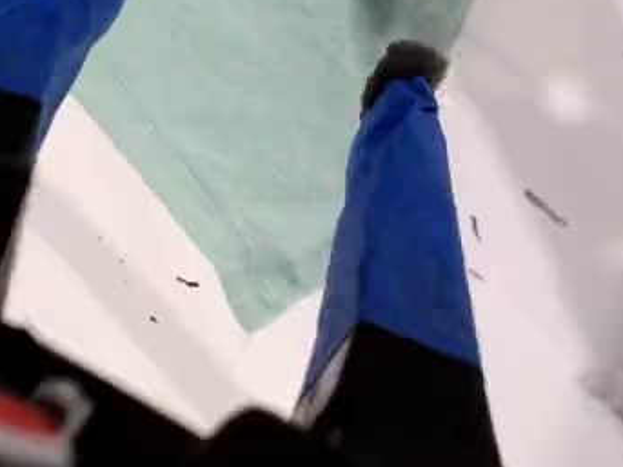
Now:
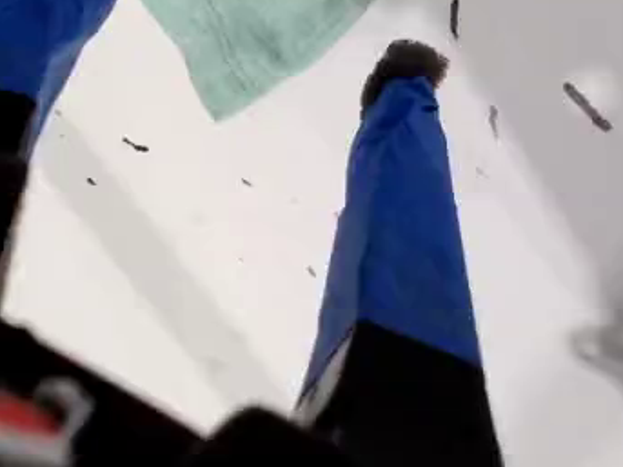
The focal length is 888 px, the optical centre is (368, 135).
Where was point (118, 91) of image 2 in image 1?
[170, 237]
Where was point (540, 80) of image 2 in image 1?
[507, 190]
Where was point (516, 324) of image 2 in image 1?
[522, 404]
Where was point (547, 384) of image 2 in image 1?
[557, 457]
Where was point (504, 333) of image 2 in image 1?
[513, 414]
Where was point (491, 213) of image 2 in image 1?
[486, 306]
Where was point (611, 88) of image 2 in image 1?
[563, 190]
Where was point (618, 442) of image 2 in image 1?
out of view
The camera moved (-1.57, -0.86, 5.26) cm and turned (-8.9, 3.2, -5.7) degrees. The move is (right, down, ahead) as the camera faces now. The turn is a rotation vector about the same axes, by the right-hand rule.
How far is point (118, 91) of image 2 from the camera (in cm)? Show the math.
Match in image 1: (170, 237)
Lens distortion: small
Without the rotation = (170, 237) rotated by (8.9, -3.2, 5.7) degrees = (116, 76)
Disparity in y = 76 - 91 = -15 px
Pixels from centre = 76 - 135 = -59 px
Depth = (focal length × move down - pixels from centre × move ahead) / disparity = (888 × (-0.86) - (-59) × 5.26) / (-15) = (-763.68 - (-310.34)) / (-15) = -453.34 / (-15) = 30.2 cm
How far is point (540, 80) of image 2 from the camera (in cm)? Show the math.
Match in image 1: (507, 190)
Lens distortion: small
Without the rotation = (507, 190) rotated by (8.9, -3.2, 5.7) degrees = (457, 63)
Disparity in x = 457 - 540 = -83 px
Pixels from centre = 457 - 368 = 89 px
Depth = (focal length × move right - pixels from centre × move ahead) / disparity = (888 × (-1.57) - 89 × 5.26) / (-83) = (-1394.16 - 468.14) / (-83) = -1862.3 / (-83) = 22.4 cm
